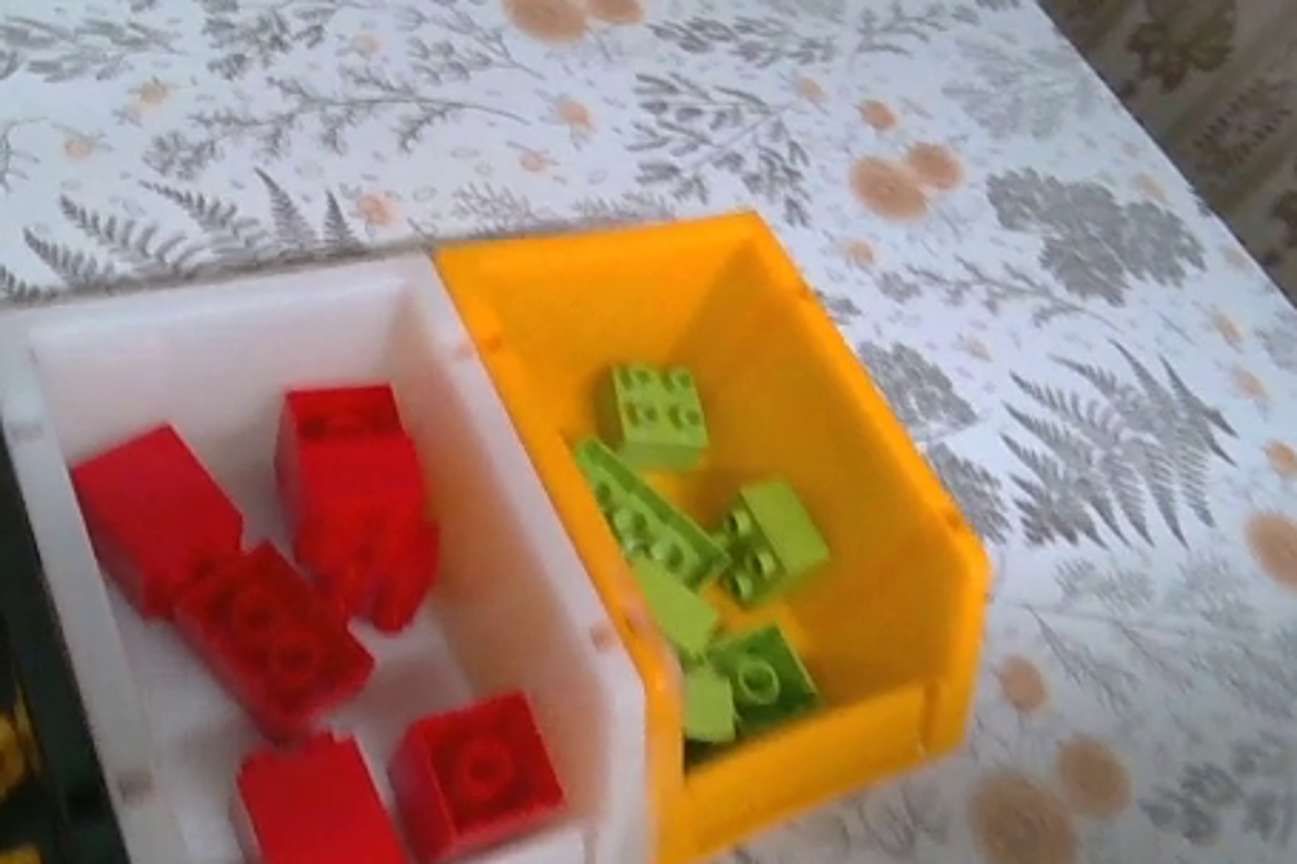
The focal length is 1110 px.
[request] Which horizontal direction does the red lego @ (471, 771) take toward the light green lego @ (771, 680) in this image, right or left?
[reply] right
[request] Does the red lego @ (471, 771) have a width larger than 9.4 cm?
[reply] nope
